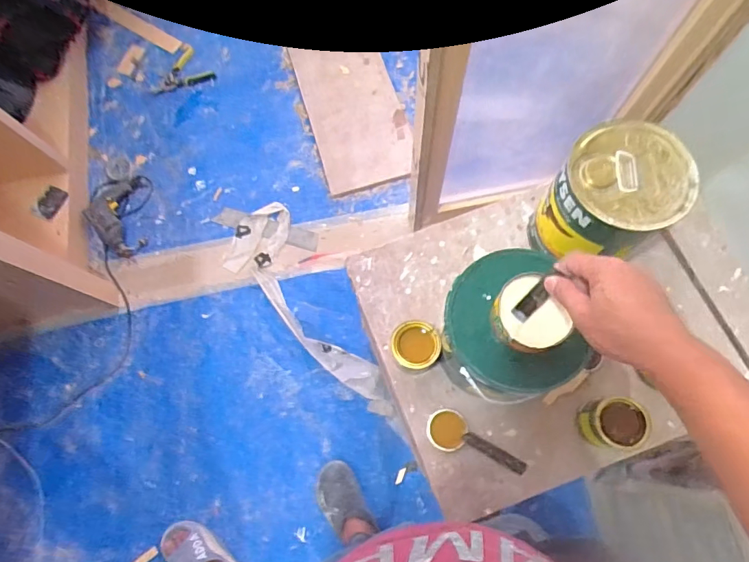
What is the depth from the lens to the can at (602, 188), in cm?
68.5
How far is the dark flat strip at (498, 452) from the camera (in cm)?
70.2
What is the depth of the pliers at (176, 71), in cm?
161.7
